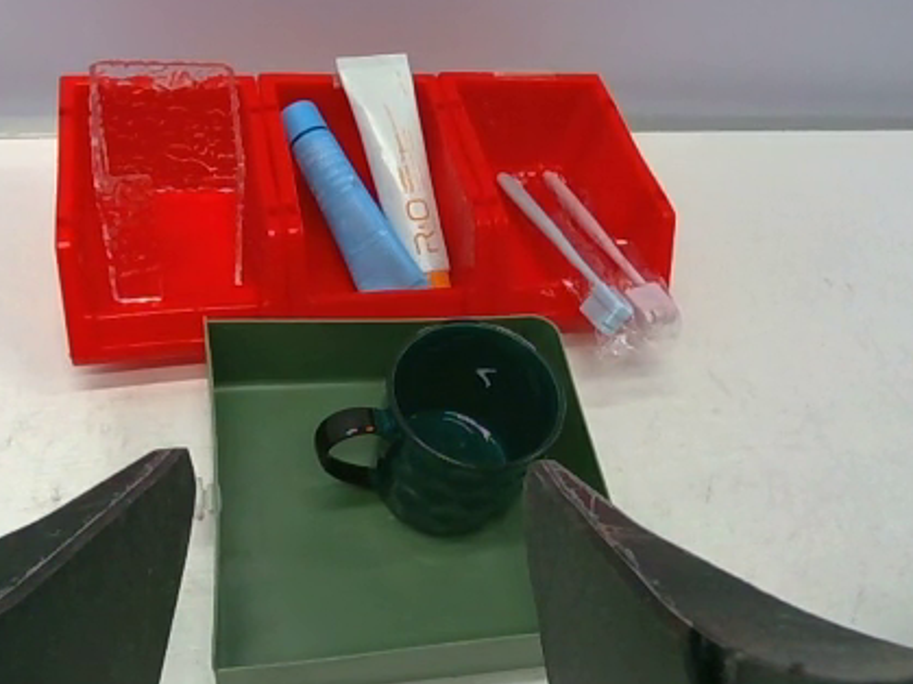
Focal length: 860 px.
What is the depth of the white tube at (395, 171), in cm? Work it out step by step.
Actual size ≈ 3.4 cm
Edges: (373, 178), (425, 163)
Size in the image = √((425 - 373)² + (178 - 163)²) = 54 px
Distance = focal length × actual size / size in the image = 860 × 3.4 / 54 = 54.1 cm
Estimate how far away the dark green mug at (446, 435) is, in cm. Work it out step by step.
Actual size ≈ 11.0 cm
Edges: (382, 495), (537, 352)
Size in the image = √((537 - 382)² + (495 - 352)²) = 211 px
Distance = focal length × actual size / size in the image = 860 × 11.0 / 211 = 44.8 cm
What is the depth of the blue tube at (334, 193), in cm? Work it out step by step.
Actual size ≈ 13.7 cm
Edges: (281, 112), (395, 288)
Size in the image = √((395 - 281)² + (288 - 112)²) = 210 px
Distance = focal length × actual size / size in the image = 860 × 13.7 / 210 = 56.1 cm
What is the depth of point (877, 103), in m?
0.780
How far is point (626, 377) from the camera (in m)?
0.548
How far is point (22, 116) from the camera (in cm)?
61.6
